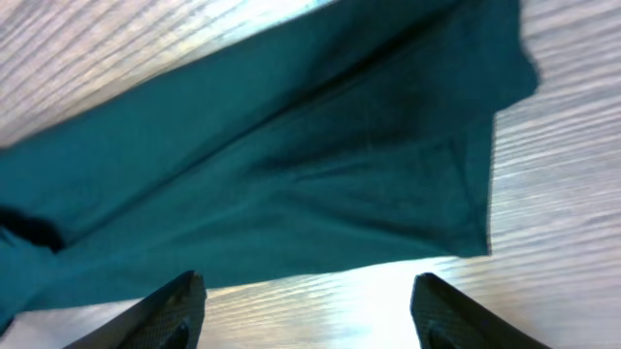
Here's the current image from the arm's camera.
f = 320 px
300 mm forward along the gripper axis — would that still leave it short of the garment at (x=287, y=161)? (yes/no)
No
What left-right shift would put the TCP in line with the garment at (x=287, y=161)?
15 mm left
